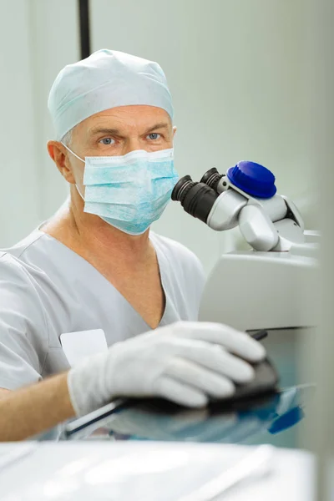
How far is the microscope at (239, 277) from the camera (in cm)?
151.6
